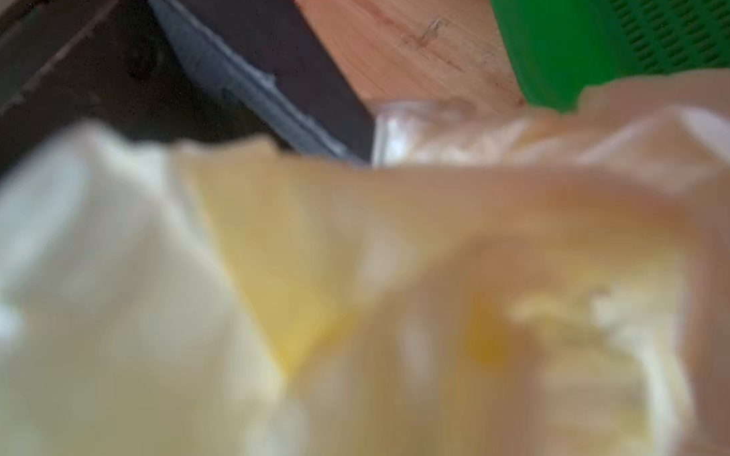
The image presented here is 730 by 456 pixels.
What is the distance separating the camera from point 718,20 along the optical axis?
297mm

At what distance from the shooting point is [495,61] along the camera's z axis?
38.1cm

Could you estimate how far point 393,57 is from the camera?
446 millimetres

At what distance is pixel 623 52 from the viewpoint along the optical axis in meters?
0.321

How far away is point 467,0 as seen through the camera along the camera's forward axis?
413 millimetres

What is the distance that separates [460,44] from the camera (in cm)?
40.4

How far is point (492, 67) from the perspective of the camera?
38.2 cm

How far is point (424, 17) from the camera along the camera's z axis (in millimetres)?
436
